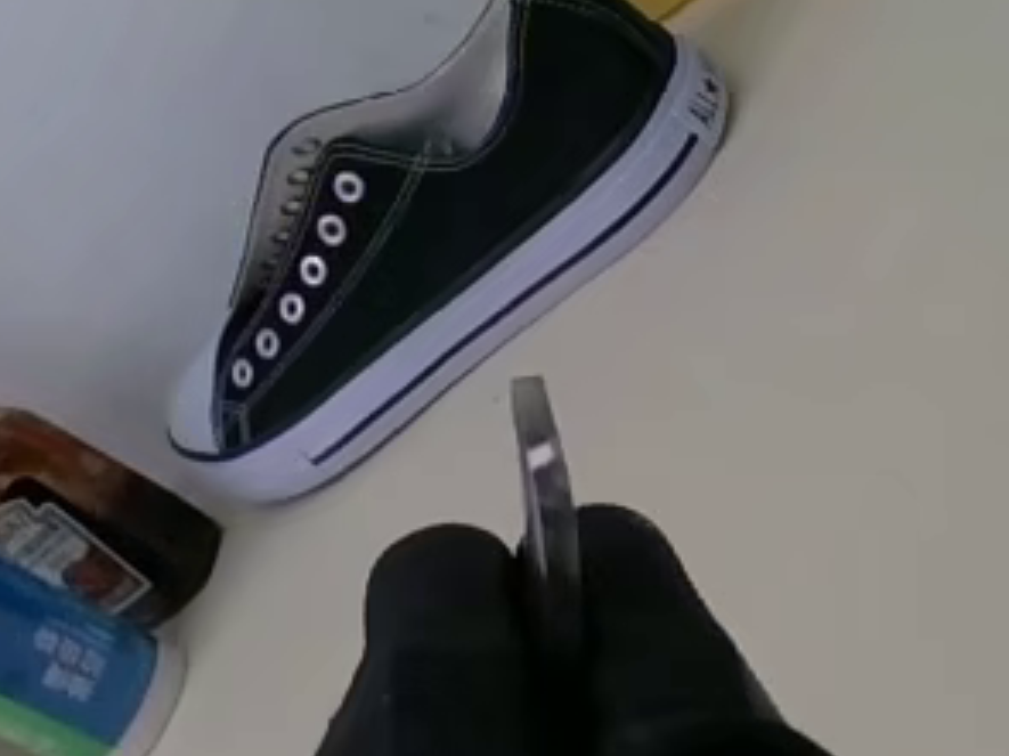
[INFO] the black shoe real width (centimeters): 10.0
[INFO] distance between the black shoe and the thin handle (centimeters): 36.0
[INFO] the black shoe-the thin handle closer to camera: thin handle
